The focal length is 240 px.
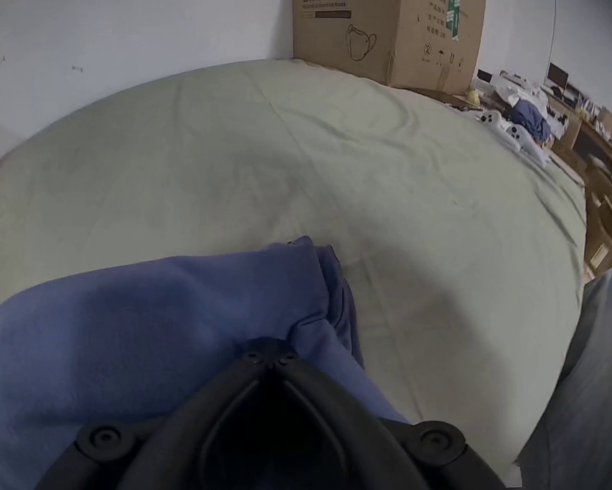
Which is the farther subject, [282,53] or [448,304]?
[282,53]

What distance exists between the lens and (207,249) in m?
0.160

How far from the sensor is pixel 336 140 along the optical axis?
0.278 meters

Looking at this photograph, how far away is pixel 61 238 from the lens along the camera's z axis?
150 mm

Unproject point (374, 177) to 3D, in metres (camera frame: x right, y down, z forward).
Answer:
(0.070, -0.067, 0.231)

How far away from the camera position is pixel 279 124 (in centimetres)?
30.2

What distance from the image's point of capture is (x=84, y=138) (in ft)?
1.000

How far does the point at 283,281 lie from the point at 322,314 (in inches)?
1.08

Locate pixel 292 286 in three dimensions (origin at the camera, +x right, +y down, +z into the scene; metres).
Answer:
(-0.007, 0.022, 0.126)

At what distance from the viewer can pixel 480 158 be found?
12.10 inches

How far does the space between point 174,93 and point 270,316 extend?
1.965 feet

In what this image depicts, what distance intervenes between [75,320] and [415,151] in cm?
37.1

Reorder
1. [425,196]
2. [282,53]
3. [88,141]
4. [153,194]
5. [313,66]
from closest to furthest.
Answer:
[153,194] < [425,196] < [88,141] < [313,66] < [282,53]

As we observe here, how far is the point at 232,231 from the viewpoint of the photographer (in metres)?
0.172

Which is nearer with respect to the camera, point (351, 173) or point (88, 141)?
point (351, 173)

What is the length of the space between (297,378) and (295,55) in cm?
122.0

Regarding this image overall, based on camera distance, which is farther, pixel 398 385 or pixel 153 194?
pixel 153 194

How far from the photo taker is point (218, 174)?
21.8cm

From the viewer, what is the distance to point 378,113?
0.364 meters

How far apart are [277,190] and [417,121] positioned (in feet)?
1.071

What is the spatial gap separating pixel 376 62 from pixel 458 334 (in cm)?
74.8

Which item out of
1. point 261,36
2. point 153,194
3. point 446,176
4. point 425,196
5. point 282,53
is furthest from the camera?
point 282,53

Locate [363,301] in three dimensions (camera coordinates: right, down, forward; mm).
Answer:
(37, 36, 149)
